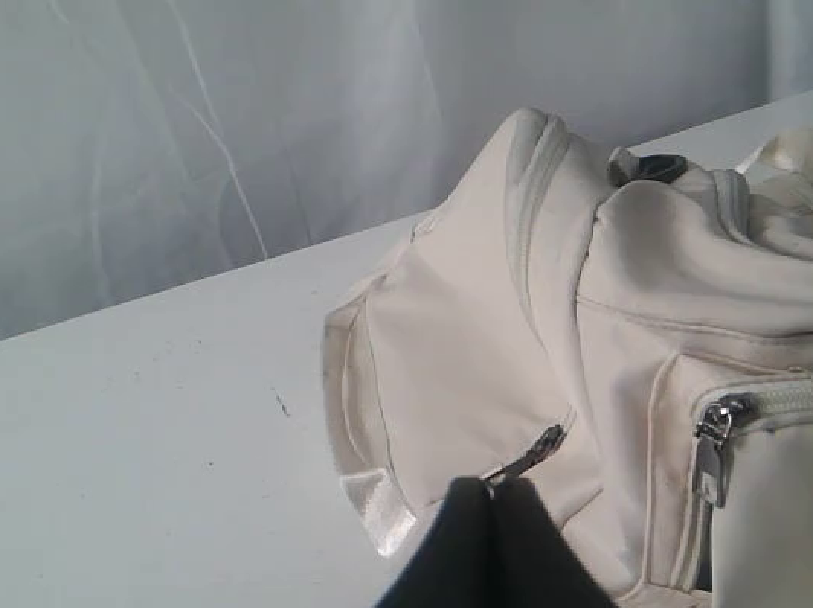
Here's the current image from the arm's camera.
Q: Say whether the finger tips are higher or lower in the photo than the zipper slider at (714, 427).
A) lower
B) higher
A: A)
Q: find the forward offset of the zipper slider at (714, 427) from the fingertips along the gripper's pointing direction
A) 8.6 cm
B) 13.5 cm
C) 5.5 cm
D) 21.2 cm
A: A)
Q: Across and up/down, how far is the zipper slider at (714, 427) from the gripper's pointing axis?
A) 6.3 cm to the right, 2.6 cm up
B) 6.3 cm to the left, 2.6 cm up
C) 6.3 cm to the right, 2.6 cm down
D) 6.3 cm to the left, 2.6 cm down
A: C)
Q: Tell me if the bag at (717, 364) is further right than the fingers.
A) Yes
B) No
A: A)
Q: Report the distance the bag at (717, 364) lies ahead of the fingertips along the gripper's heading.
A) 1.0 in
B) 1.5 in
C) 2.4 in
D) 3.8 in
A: D)
